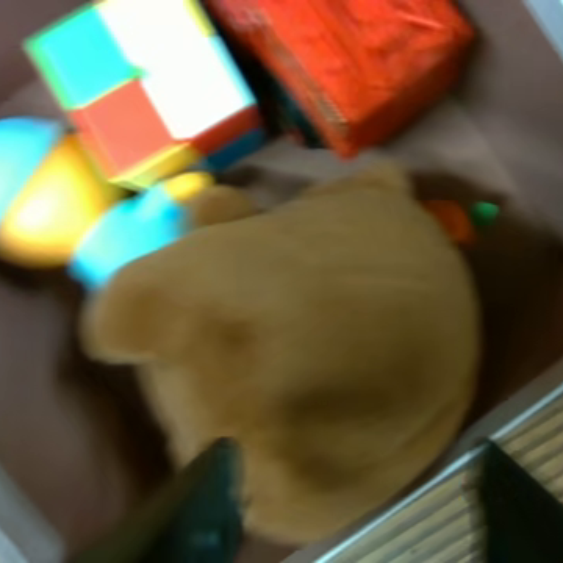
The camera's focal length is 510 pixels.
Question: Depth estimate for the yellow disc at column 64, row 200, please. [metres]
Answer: 0.162 metres.

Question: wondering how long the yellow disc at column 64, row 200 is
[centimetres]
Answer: Estimated 4.3 centimetres.

